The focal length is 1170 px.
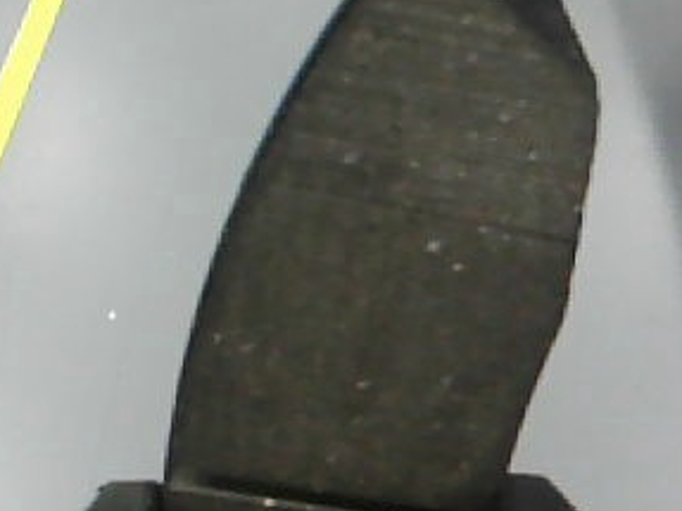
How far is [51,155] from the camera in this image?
1765 mm

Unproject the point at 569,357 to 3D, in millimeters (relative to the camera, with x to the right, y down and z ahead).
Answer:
(287, 129, 1477)

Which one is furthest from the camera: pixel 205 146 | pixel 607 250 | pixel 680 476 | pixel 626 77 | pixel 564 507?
pixel 626 77

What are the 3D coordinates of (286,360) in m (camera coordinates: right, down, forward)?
(-0.006, 0.011, 0.122)

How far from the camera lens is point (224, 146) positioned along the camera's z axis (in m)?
1.779

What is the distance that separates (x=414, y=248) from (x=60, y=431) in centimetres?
131.8

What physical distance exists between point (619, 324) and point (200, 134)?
69.7cm

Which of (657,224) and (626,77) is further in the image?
(626,77)

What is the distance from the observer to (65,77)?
1918 mm

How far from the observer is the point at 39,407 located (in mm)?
1407

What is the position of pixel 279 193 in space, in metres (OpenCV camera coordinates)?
(-0.007, -0.007, 0.125)

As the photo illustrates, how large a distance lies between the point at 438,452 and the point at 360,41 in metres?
0.044

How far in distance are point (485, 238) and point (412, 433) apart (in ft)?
0.072

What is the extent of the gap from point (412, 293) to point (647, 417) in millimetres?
1353

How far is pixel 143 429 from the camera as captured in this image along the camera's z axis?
138.6 centimetres

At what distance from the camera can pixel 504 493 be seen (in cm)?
12.0

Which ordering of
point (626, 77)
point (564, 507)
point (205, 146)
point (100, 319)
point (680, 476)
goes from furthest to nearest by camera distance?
point (626, 77) > point (205, 146) > point (100, 319) > point (680, 476) > point (564, 507)

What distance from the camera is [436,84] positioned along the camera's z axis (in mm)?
126

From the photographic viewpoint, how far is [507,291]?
0.124 m

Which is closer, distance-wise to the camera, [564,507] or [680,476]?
[564,507]

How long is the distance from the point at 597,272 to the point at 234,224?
149.8 cm

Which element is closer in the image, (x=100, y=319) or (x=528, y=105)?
(x=528, y=105)

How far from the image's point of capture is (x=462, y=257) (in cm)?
12.4
